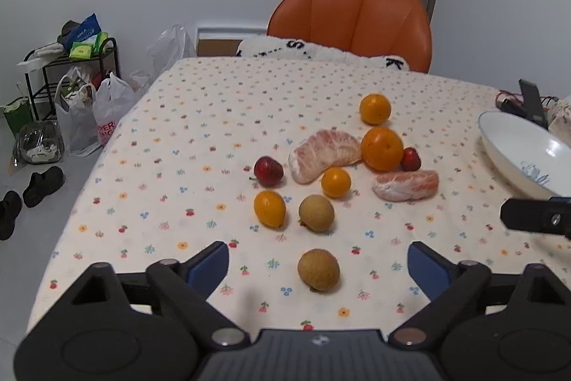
Q1. Out of the small red fruit at pixel (268,170) and the big round orange at pixel (381,148), which is bigger in real life? Return JSON.
A1. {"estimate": "big round orange"}

Q2. Vertically in the frame, which direction is the small orange at pixel (375,106) from the small red fruit at pixel (268,170): down or up? Return JSON.
A2. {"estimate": "up"}

Q3. which direction does the big round orange at pixel (381,148) need to be dragged to reach the small red fruit at pixel (268,170), right or left? Return JSON.
A3. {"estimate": "left"}

